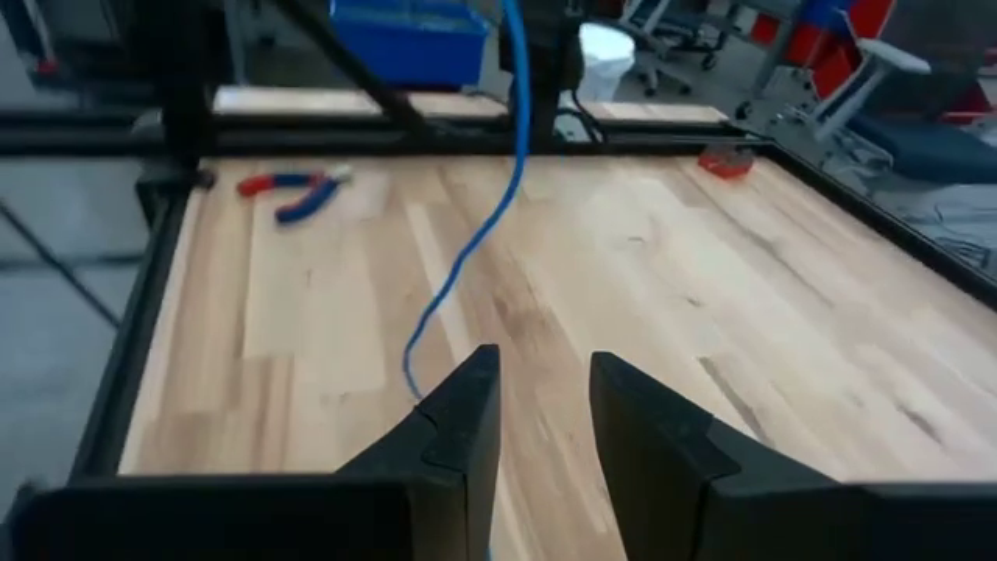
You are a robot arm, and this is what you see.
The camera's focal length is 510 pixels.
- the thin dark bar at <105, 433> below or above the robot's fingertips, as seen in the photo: Below.
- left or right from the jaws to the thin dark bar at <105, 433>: Left.
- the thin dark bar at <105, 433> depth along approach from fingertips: 4.8 in.
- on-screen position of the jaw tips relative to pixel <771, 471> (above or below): Above.
